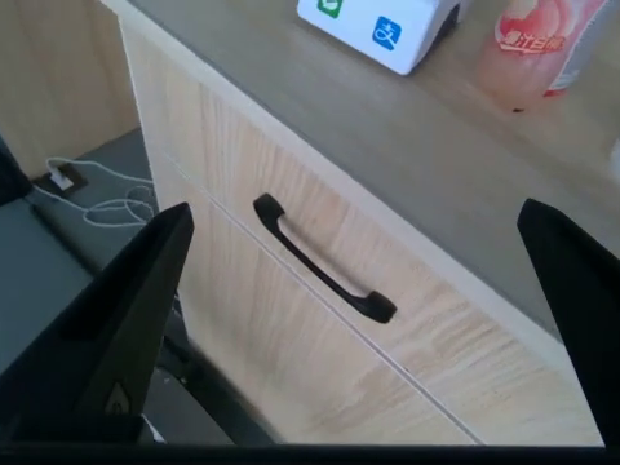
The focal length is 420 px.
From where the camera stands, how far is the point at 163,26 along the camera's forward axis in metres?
0.279

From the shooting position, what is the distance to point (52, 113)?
1.237m

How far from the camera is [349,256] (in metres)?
0.291

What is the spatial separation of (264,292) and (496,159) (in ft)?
0.893

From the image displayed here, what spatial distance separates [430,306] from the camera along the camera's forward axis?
26.2 centimetres

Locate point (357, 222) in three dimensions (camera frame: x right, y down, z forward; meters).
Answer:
(0.029, -0.006, 0.261)

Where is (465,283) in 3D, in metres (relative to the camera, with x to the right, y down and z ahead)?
(0.083, 0.027, 0.221)

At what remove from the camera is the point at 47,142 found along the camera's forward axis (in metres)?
1.293

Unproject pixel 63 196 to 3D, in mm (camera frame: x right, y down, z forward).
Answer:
(-738, -107, 1288)

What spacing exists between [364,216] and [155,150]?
0.261m

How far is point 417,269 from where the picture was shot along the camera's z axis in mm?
248

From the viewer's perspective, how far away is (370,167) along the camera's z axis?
0.242 m

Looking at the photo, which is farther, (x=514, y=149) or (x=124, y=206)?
(x=124, y=206)

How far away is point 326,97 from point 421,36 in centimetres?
7.2

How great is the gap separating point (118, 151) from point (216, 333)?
880 mm

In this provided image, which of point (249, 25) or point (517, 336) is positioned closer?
point (517, 336)

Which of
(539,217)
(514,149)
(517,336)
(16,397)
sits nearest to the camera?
(16,397)

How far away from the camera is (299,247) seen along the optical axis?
1.088 feet

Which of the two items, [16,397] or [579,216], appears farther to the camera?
[579,216]

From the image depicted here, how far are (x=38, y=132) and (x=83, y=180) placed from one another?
0.582 feet

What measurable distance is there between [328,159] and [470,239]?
91 millimetres

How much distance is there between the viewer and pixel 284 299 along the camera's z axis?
418mm

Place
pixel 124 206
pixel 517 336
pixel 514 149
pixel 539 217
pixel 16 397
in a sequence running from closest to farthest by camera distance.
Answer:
1. pixel 16 397
2. pixel 539 217
3. pixel 517 336
4. pixel 514 149
5. pixel 124 206
